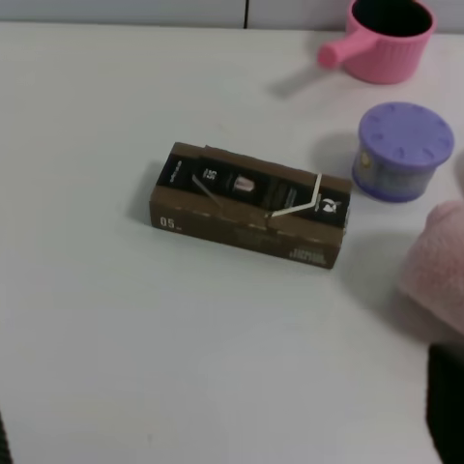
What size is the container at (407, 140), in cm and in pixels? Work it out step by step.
Real size ~ 8.5 cm
Edges: (396, 202), (411, 103)
Size in pixels = sqrt((411 - 396)**2 + (202 - 103)**2) = 100 px
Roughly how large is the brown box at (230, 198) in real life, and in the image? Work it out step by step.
Real size ~ 15.1 cm
Edges: (158, 181), (345, 226)
Size in pixels = sqrt((345 - 158)**2 + (226 - 181)**2) = 192 px
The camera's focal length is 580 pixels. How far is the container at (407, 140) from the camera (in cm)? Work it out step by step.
Distance from the camera = focal length * real size / size in pixels = 580 * 8.5 / 100 = 49.3 cm
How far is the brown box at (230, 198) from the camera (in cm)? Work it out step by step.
Distance from the camera = focal length * real size / size in pixels = 580 * 15.1 / 192 = 45.6 cm
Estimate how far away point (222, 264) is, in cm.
46.4
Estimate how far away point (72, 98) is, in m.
0.586
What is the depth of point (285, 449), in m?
0.375
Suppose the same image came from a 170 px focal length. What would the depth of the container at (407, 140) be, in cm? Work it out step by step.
Distance from the camera = focal length * real size / size in pixels = 170 * 8.5 / 100 = 14.4 cm
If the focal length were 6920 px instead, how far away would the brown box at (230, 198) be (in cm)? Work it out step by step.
Distance from the camera = focal length * real size / size in pixels = 6920 * 15.1 / 192 = 544.2 cm
